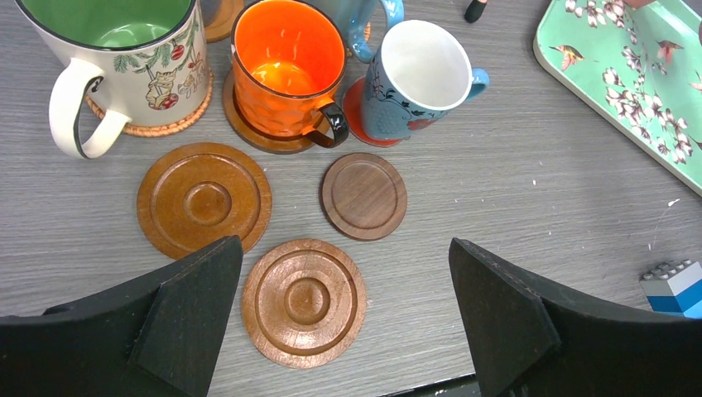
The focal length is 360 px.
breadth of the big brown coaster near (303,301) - 11 centimeters
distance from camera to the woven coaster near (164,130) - 31 centimeters
